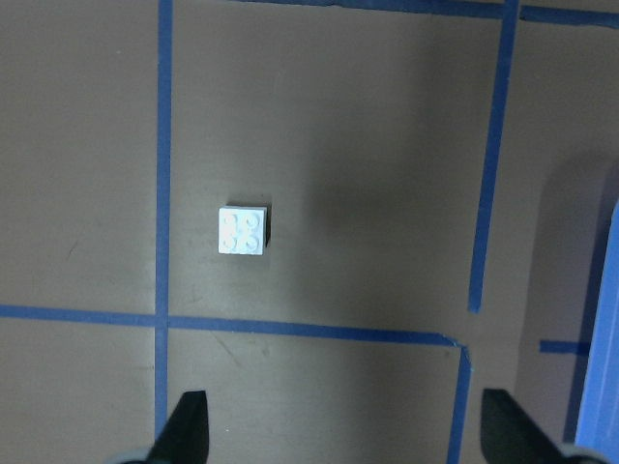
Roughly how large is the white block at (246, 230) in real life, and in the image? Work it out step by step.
True size ~ 3.3 cm
Opposite edges: (219, 229), (265, 231)
Size in pixels = sqrt((265 - 219)**2 + (231 - 229)**2) = 46 px
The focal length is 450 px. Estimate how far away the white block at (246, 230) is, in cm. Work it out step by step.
Depth = focal length * true size / size in pixels = 450 * 3.3 / 46 = 32.3 cm
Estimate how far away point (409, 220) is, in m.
0.338
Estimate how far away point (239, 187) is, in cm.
33.6
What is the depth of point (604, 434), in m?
0.359
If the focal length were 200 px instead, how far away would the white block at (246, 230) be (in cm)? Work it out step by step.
Depth = focal length * true size / size in pixels = 200 * 3.3 / 46 = 14.3 cm
